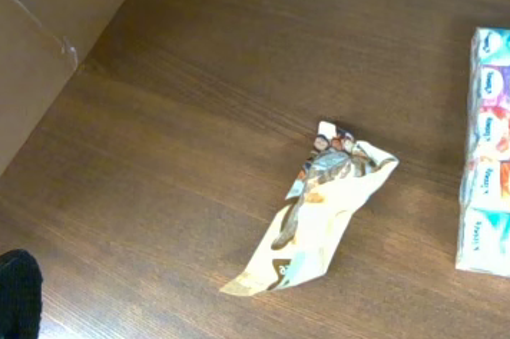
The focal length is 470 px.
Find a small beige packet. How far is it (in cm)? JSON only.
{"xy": [347, 169], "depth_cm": 47.9}
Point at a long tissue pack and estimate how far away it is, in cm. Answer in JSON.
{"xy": [503, 215], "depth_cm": 43.5}
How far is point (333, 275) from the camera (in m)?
0.490
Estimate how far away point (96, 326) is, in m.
0.500
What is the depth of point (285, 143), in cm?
56.6
